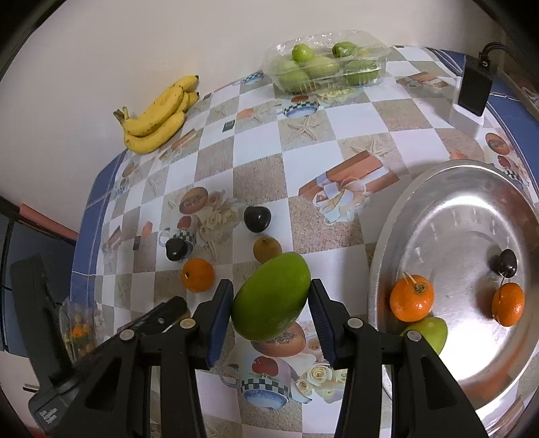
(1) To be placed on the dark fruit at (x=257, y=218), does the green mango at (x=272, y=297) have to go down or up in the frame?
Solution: up
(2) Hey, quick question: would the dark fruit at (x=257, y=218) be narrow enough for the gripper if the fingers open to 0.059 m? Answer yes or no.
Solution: Yes
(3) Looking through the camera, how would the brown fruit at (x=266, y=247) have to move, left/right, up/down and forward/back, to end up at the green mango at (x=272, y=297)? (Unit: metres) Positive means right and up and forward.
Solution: (0.004, -0.020, -0.081)
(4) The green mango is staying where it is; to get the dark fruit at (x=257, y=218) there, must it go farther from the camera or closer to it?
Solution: closer
